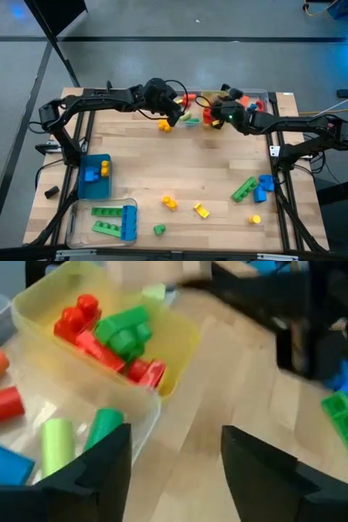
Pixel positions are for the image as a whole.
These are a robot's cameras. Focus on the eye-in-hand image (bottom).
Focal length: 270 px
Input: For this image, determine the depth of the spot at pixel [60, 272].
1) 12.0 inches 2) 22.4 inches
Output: 1
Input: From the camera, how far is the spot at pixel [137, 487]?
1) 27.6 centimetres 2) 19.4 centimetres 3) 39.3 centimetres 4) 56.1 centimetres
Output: 1
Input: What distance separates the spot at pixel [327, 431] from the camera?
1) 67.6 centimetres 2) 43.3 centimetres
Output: 2
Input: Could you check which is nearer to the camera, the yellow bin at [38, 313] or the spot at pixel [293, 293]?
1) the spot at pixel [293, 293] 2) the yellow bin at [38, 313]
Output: 1
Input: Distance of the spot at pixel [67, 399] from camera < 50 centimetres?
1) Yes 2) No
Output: 1
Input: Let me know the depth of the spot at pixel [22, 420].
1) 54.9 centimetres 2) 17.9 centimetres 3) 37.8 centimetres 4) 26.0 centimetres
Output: 4
